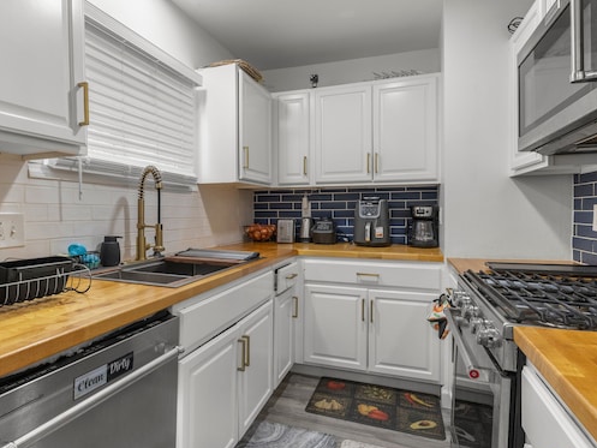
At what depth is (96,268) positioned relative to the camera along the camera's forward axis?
4.95 feet

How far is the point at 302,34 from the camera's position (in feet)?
8.43

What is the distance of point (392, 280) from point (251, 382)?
1047mm

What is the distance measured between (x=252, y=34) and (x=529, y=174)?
2027 millimetres

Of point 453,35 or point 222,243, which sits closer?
point 453,35

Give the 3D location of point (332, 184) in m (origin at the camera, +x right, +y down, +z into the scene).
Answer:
(0.25, -0.30, 2.73)

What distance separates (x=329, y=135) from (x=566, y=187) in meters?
1.50

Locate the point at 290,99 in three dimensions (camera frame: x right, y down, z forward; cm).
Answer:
(-7, -99, 280)

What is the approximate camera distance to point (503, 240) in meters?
2.11

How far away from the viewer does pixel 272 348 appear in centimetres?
206

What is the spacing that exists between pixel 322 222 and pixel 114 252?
1.65m

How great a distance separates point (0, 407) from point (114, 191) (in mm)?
1253

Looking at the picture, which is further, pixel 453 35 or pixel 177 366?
pixel 453 35

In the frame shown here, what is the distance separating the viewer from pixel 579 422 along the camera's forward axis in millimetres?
589

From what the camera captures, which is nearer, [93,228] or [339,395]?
[93,228]

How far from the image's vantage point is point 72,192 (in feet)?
4.95

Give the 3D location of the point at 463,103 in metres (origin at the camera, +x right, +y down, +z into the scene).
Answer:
(0.98, -0.72, 2.15)

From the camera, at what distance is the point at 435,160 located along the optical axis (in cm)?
250

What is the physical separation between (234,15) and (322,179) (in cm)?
127

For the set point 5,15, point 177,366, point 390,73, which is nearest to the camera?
point 5,15

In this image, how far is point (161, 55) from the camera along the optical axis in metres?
1.94

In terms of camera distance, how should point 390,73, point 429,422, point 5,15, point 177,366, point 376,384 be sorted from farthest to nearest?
point 390,73
point 376,384
point 429,422
point 177,366
point 5,15

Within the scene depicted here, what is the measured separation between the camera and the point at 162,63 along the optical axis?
196cm
